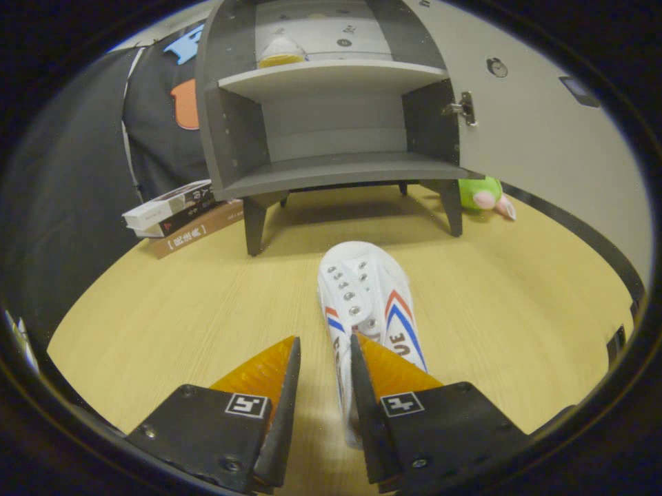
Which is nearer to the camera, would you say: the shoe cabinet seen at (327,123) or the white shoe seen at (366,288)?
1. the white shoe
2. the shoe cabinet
1. the white shoe
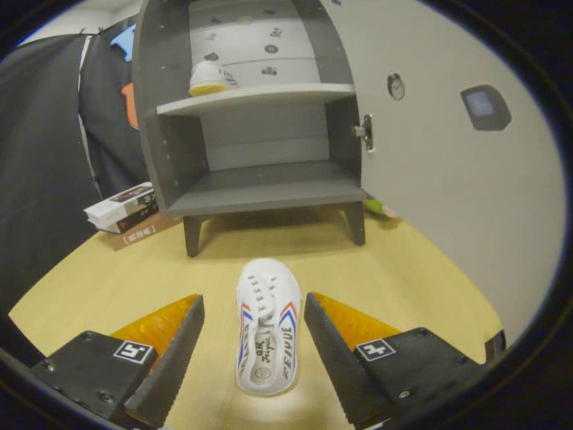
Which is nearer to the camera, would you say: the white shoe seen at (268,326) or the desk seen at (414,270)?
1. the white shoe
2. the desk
1. the white shoe
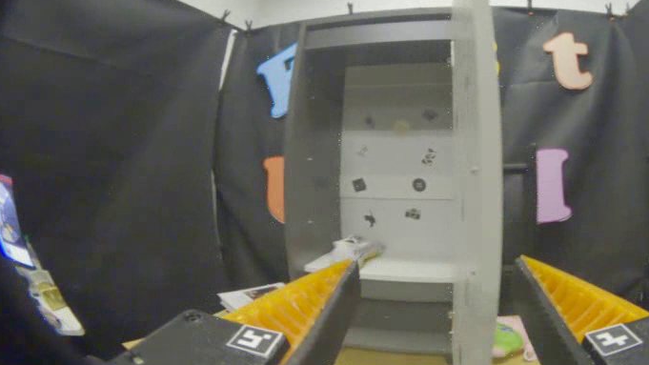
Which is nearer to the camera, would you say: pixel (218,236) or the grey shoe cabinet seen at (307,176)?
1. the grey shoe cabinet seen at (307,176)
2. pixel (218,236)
1. the grey shoe cabinet seen at (307,176)
